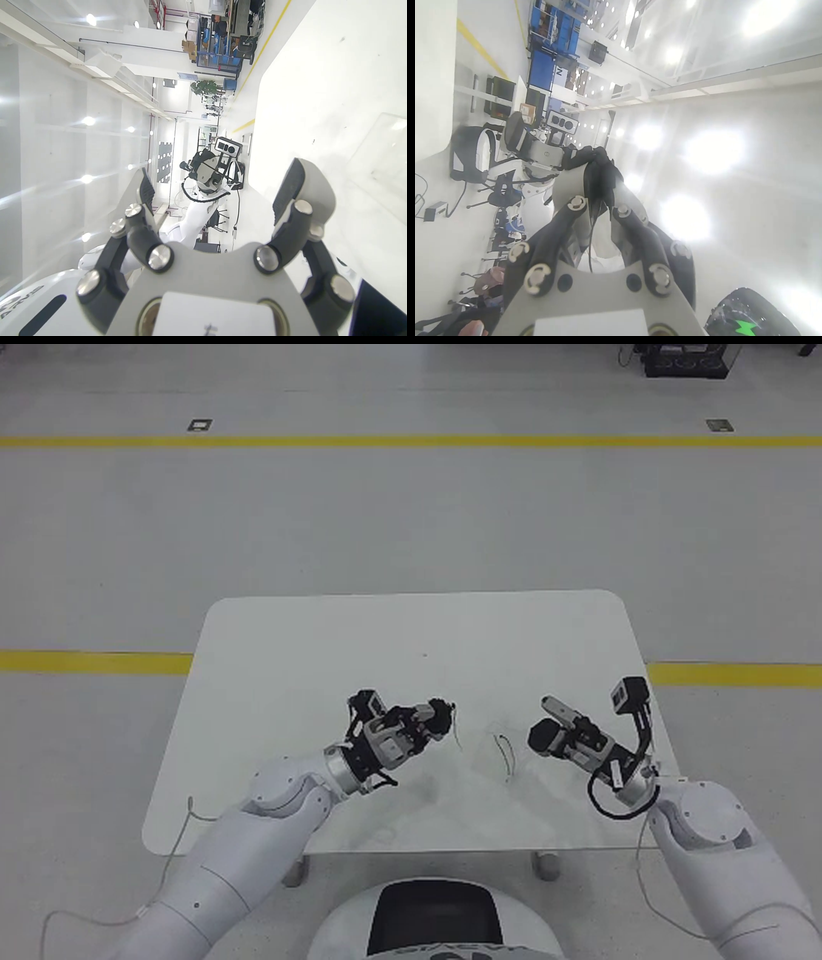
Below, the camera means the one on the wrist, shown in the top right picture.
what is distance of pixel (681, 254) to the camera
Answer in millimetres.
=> 75 millimetres
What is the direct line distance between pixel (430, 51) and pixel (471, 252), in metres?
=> 3.953 metres
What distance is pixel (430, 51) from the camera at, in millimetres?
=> 278 millimetres
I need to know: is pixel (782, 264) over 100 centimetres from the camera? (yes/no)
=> yes
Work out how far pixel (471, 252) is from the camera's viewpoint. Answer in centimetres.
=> 277.4 centimetres
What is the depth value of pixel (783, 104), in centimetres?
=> 306.0 centimetres
